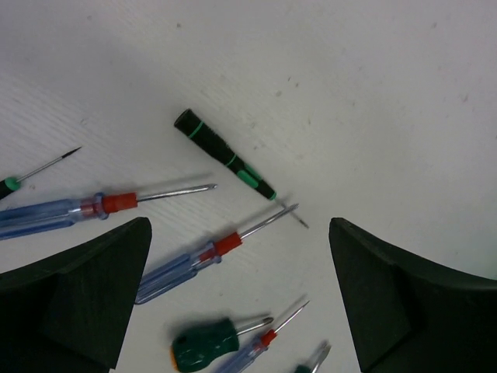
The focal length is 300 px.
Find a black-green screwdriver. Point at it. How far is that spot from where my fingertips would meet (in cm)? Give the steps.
Where the fingertips would meet: pixel (238, 224), depth: about 14.9 cm
Black-green screwdriver: pixel (189, 123), depth: about 21.2 cm
Ahead = object depth - fingertip depth = 21.2 - 14.9 = 6.3 cm
Right of the fingertips: about -3.7 cm
Down from the fingertips: about -6.3 cm
Total distance = sqrt(ahead^2 + right^2 + down^2) = sqrt(6.3^2 + (-3.7)^2 + (-6.3)^2) = 9.6 cm
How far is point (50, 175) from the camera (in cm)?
21.1
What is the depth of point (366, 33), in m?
0.23
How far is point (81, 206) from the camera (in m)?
0.21
